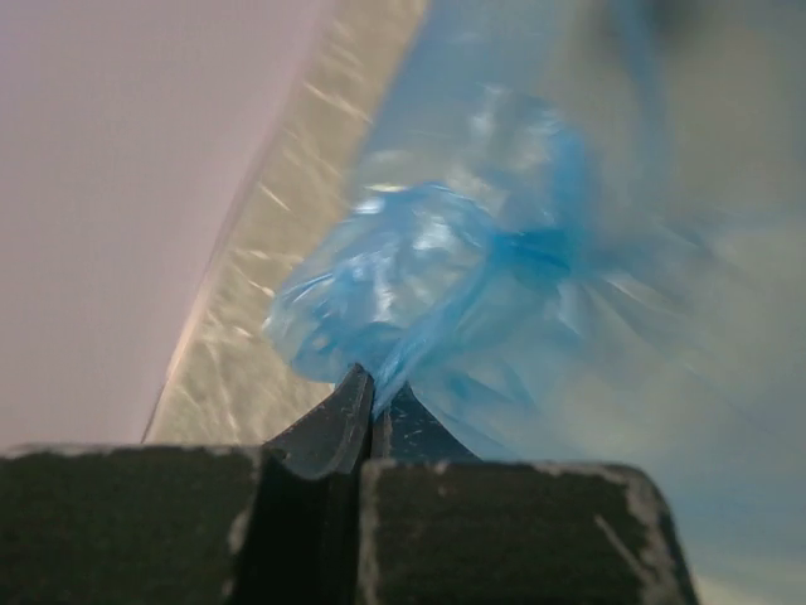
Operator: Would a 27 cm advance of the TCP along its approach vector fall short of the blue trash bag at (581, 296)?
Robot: No
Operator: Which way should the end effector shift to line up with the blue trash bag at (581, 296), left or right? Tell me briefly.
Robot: Right!
